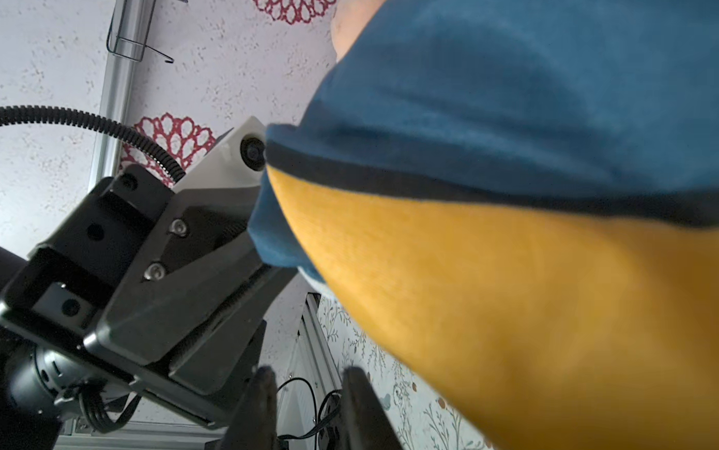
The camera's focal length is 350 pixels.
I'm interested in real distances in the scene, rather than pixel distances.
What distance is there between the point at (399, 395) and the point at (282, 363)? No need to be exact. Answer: I get 16 in.
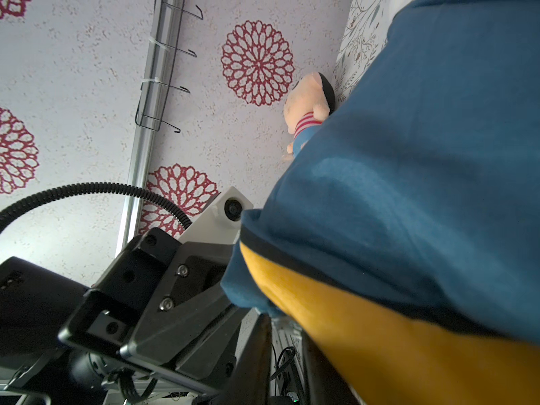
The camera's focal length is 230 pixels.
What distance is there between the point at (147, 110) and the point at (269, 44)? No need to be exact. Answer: I get 12 in.
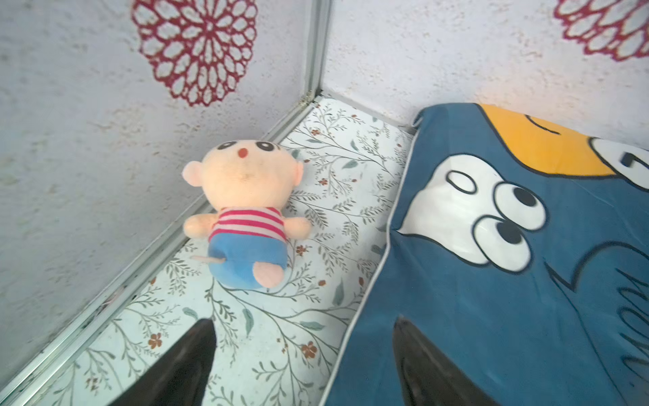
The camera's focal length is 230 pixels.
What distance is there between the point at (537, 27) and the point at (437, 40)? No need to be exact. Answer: I get 5 in.
